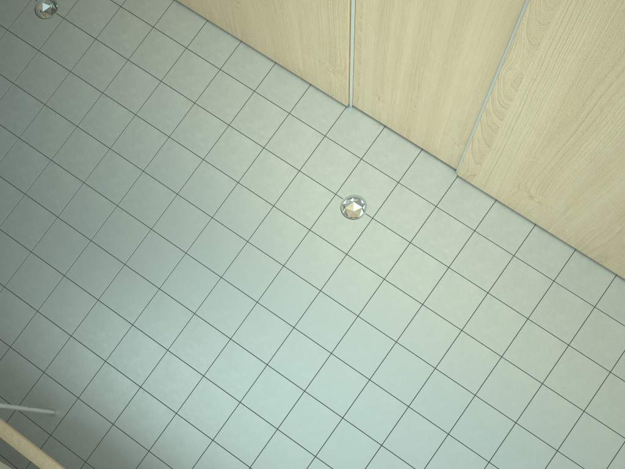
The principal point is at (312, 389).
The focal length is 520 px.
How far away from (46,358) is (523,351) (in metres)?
3.37

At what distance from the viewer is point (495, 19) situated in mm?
2469

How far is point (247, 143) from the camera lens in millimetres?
3825

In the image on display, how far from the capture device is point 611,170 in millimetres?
2789

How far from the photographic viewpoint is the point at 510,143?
10.1 feet

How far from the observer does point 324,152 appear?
12.4 ft

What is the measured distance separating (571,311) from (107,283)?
129 inches

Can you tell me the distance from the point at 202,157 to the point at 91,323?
147 cm

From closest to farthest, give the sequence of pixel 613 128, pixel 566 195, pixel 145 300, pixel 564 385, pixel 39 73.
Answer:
pixel 613 128 < pixel 566 195 < pixel 564 385 < pixel 145 300 < pixel 39 73

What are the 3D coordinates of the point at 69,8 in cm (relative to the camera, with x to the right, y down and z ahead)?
(-189, -297, 404)

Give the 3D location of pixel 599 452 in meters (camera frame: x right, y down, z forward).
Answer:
(1.90, 0.41, 3.44)

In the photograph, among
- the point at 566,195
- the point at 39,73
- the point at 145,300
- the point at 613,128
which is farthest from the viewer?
the point at 39,73

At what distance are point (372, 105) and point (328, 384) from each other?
1989 millimetres

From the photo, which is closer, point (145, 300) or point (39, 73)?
point (145, 300)

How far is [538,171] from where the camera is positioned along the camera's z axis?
3.14 m

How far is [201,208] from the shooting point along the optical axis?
379 centimetres

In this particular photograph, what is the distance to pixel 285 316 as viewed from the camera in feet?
12.0

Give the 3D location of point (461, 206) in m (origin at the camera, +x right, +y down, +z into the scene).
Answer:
(1.06, -1.30, 3.68)

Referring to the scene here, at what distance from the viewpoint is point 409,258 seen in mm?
3659

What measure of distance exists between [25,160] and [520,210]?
144 inches

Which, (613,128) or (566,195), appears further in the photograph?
(566,195)

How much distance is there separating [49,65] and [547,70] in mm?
3625

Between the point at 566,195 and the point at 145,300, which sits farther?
the point at 145,300
